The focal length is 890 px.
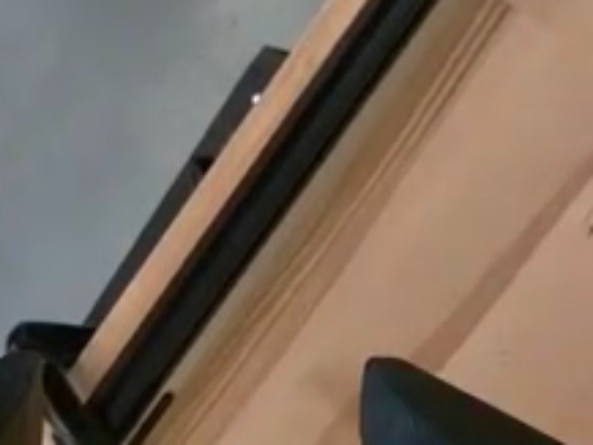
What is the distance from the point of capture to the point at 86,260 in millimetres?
1432

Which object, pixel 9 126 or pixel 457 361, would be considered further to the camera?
pixel 9 126

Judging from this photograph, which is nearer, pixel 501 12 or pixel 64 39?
pixel 501 12

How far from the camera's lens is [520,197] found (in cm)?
38.1

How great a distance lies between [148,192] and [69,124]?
205mm

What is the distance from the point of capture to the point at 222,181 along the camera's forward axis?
40.9cm

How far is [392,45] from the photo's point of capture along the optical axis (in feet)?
1.315

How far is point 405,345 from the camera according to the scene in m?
0.384

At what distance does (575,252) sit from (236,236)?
0.138 metres

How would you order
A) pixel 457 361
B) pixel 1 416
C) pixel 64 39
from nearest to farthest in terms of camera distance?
pixel 1 416 < pixel 457 361 < pixel 64 39

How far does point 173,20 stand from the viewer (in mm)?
1460

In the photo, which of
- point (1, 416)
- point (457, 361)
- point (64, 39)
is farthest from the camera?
point (64, 39)

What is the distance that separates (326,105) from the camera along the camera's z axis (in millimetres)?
398

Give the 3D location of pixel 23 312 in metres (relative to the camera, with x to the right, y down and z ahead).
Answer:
(-0.466, 0.153, 1.454)

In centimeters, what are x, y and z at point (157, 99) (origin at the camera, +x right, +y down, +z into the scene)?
(-23.1, -20.1, 144.2)

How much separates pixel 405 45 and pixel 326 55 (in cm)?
3.5

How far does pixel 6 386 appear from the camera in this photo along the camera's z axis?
9.0 cm

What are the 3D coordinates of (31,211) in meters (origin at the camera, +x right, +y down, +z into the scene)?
(-0.459, -0.020, 1.482)

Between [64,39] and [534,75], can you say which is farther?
[64,39]

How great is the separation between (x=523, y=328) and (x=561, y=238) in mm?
38

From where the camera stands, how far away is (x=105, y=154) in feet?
4.772

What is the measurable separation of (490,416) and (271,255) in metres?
0.319
